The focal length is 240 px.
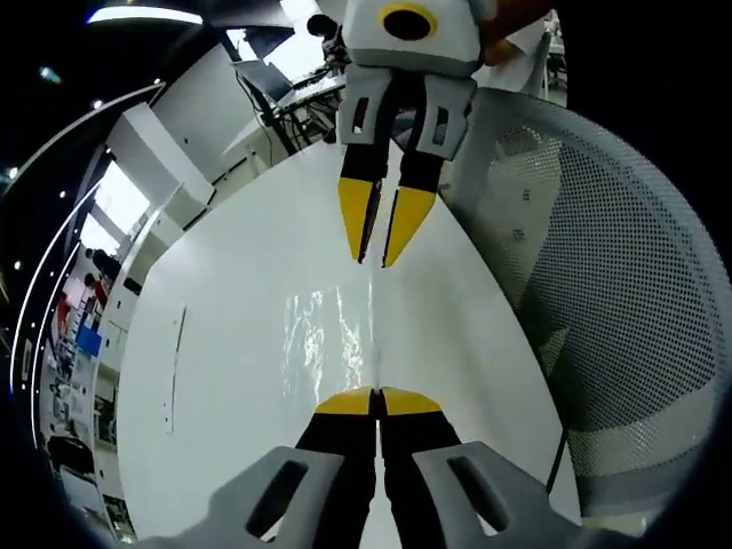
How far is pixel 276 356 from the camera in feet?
0.924

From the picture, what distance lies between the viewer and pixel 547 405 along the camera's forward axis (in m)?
0.148

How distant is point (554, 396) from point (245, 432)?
358 mm

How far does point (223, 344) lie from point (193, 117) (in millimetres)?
4852

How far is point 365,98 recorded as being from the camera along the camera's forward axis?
125 millimetres

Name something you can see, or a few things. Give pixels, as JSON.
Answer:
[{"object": "clear plastic zip bag", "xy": [333, 337]}]

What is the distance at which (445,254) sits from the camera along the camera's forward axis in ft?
0.900

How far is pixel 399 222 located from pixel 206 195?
177.41 inches

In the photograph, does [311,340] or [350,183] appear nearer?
[350,183]

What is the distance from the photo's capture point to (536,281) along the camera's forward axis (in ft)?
0.666

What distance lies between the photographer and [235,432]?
0.235 m

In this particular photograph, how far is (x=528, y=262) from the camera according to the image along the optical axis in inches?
8.31

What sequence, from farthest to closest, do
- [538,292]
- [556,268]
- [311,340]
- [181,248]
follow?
[181,248], [311,340], [538,292], [556,268]

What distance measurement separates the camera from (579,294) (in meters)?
0.151

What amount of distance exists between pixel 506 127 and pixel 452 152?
0.137 m

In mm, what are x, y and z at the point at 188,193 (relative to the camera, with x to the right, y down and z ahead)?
(-2832, -1246, 2773)

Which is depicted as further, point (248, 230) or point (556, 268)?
point (248, 230)

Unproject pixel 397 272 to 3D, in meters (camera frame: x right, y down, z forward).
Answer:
(0.030, -0.003, 0.286)
